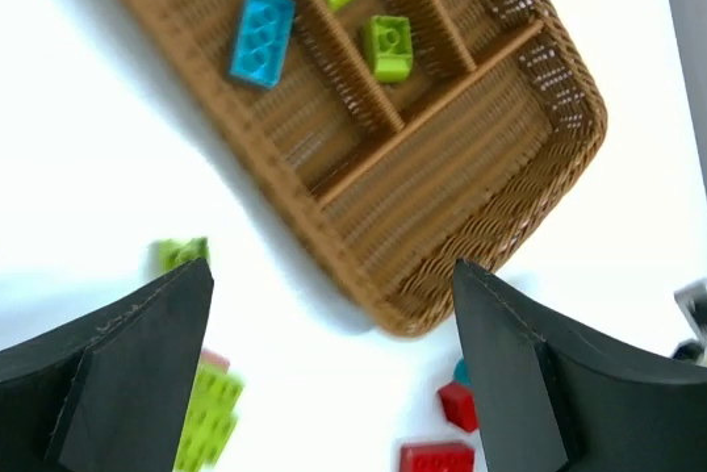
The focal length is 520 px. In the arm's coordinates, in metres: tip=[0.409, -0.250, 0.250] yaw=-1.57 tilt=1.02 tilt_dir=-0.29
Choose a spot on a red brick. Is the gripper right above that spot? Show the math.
Red brick: at (436, 466)
Spot straight below the gripper: (198, 261)
Gap right in the image ≈ 0.191 m
Gap up in the image ≈ -0.170 m
Image right, in the arm's axes = (cos(yaw), sin(yaw)) = (cos(-1.57), sin(-1.57)) = (0.001, -1.000)
Image up, in the arm's axes = (-sin(yaw), cos(yaw)) = (1.000, 0.001)
Move = gap right × image right + gap up × image up = 0.191 × (0.001, -1.000) + (-0.170) × (1.000, 0.001) = (-0.170, -0.191) m
Target = tip + move = (0.409, -0.250) + (-0.170, -0.191) = (0.239, -0.441) m
Distance to move = √((-0.170)² + (-0.191)²) = 0.256 m
Lined up (within 0.02 m)? 0.256 ≥ 0.02, so no
